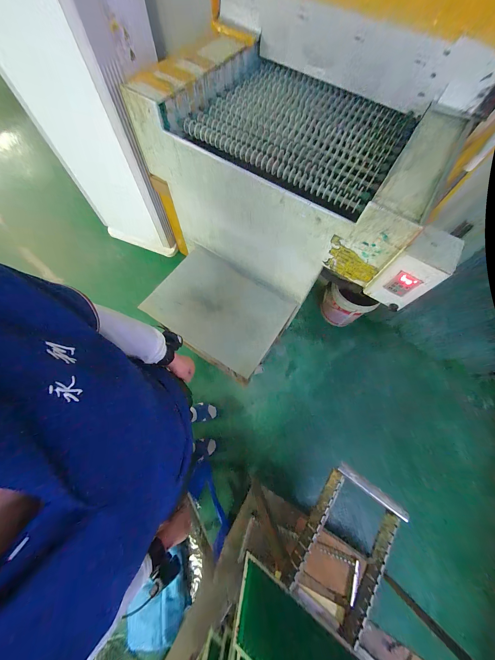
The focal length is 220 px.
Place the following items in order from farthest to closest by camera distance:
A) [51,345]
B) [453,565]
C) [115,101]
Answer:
[115,101]
[453,565]
[51,345]

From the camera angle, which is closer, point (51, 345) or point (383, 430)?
point (51, 345)

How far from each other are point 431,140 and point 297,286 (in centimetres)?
58.2

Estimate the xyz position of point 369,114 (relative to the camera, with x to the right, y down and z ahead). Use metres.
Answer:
(0.435, -0.766, 0.799)

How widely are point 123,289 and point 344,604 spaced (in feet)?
7.031

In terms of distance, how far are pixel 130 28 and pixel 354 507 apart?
2.238 m

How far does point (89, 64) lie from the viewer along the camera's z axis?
0.921 m

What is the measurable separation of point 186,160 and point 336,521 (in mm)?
1722

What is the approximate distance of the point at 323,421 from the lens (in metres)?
1.308

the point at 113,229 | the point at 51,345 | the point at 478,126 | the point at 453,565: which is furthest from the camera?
the point at 113,229

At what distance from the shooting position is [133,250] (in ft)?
5.871

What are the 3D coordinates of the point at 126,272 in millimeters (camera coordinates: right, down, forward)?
(-1010, -483, 1879)

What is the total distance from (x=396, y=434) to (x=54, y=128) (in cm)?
242.1

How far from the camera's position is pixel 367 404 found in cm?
129.8

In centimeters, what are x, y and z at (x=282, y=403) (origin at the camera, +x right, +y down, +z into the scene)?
(20.9, 43.5, 133.4)

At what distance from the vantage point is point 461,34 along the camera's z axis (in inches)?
24.67

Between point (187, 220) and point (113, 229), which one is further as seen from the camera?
point (113, 229)

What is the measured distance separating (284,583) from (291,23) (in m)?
1.593

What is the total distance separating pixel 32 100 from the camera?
3.517 feet

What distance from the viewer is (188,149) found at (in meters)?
0.718

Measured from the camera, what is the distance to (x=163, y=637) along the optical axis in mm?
609

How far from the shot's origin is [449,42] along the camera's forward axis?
0.650 metres

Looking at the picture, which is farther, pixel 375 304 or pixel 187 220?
pixel 375 304
